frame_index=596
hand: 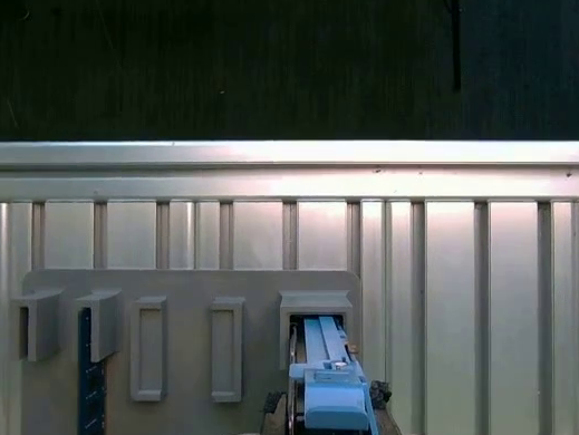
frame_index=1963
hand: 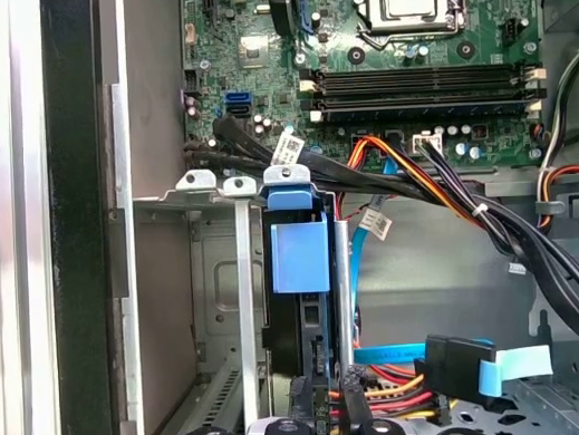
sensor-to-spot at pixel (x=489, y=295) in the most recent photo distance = 0.315 meters
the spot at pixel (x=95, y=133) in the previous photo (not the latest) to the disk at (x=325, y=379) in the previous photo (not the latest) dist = 1.078 meters
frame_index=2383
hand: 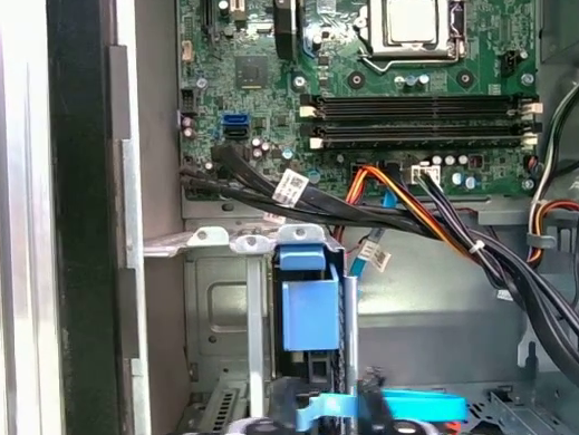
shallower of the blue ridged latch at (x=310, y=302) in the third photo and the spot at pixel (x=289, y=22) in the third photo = The blue ridged latch at (x=310, y=302) in the third photo
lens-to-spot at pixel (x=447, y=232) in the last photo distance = 0.250 meters
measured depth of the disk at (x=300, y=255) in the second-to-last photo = 0.165 meters
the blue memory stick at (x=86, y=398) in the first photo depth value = 0.246 meters
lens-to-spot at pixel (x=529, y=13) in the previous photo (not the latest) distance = 0.297 meters
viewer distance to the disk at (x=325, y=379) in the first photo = 0.131 meters
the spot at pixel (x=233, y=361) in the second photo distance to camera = 0.316 meters
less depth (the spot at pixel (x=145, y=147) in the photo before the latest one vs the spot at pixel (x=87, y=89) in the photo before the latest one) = The spot at pixel (x=87, y=89) in the photo before the latest one
